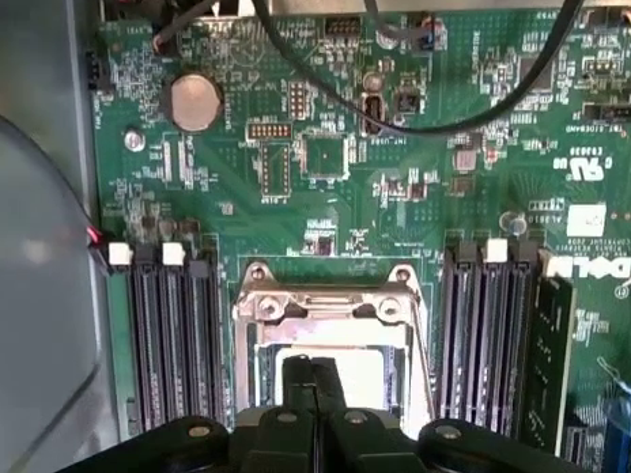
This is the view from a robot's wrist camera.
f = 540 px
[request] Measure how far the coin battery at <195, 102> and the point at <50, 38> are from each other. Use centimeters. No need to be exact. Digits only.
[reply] 5
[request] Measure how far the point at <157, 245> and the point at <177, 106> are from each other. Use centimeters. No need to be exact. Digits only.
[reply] 6
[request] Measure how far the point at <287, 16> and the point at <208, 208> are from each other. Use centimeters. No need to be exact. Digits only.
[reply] 8
